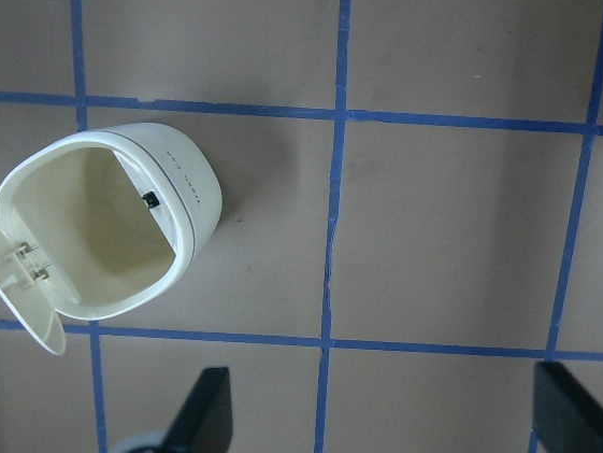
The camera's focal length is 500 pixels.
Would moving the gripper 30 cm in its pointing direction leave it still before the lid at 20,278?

No

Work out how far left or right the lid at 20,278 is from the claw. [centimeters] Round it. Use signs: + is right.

-23

